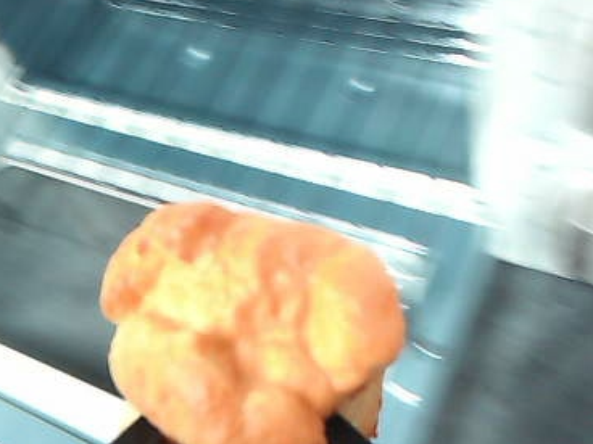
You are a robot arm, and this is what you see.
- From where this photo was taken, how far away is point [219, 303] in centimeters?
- Point [219, 303] sits 10.4cm from the camera.
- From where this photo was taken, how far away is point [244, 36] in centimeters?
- Point [244, 36] sits 42.0cm from the camera.
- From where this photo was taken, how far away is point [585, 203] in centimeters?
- Point [585, 203] sits 24.1cm from the camera.
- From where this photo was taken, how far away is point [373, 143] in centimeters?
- Point [373, 143] sits 36.5cm from the camera.
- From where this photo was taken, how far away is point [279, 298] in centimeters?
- Point [279, 298] sits 10.6cm from the camera.
